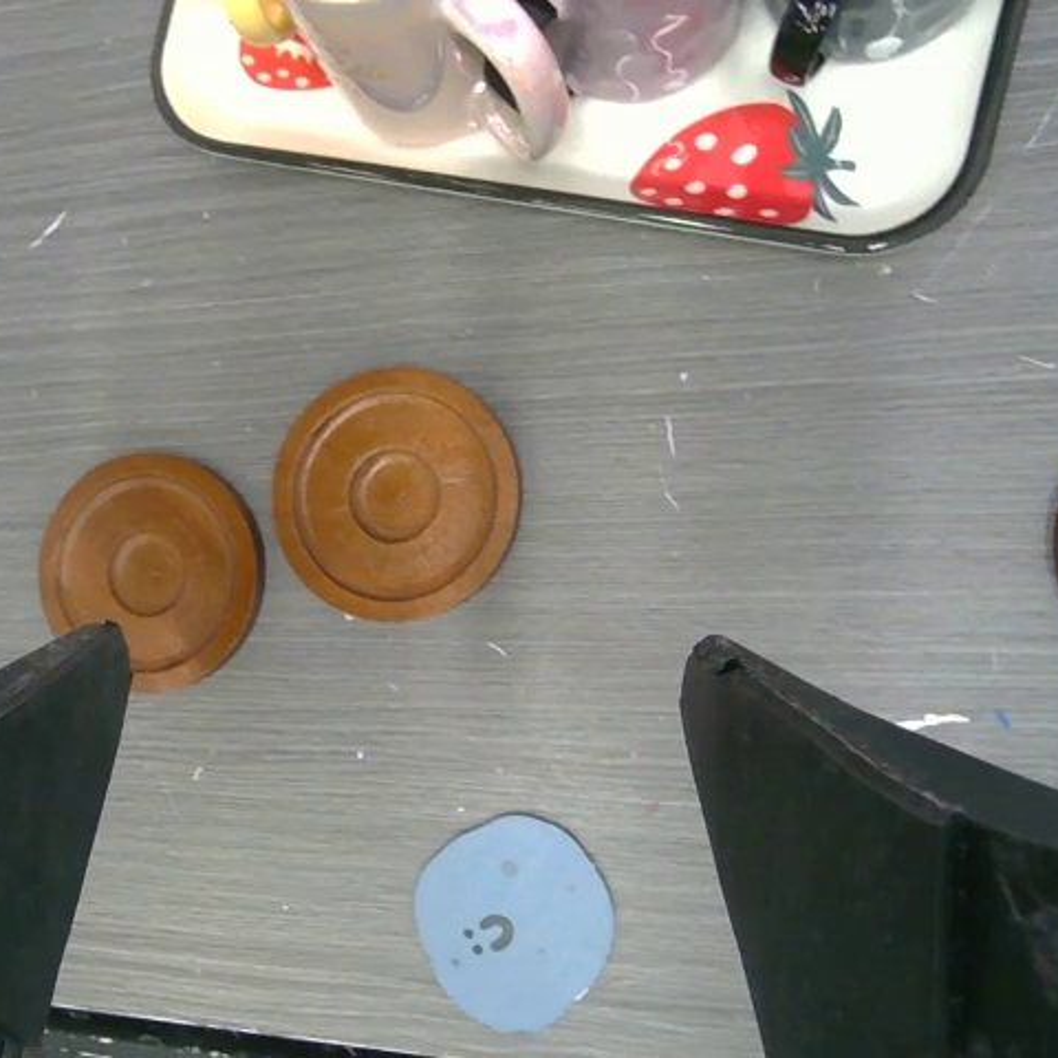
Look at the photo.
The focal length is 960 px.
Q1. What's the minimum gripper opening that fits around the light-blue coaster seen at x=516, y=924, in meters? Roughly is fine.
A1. 0.08 meters

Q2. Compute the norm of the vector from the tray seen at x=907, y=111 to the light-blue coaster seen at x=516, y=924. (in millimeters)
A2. 363 millimeters

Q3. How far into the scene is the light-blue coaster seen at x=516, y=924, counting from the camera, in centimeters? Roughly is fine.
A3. 40 centimeters

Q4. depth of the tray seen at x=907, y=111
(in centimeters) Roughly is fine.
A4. 37 centimeters

